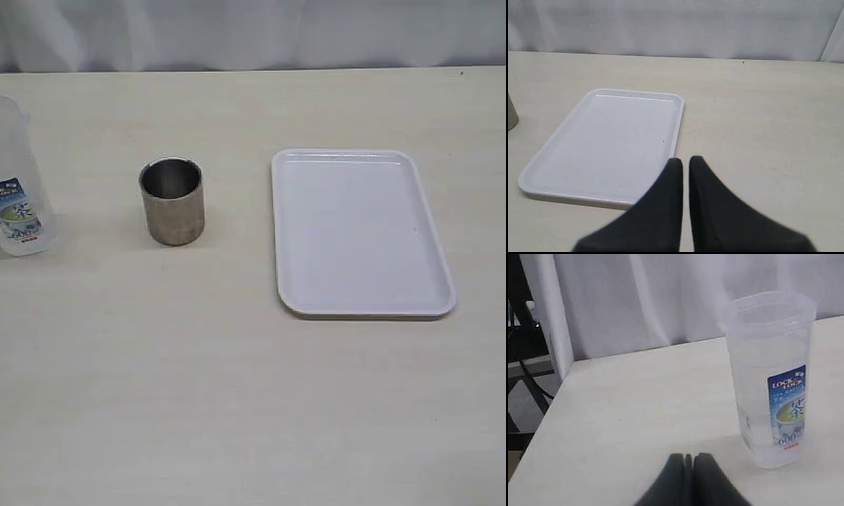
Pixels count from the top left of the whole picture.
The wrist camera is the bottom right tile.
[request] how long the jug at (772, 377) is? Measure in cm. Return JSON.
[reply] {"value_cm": 17.6}
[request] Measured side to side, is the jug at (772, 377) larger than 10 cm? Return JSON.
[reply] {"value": false}
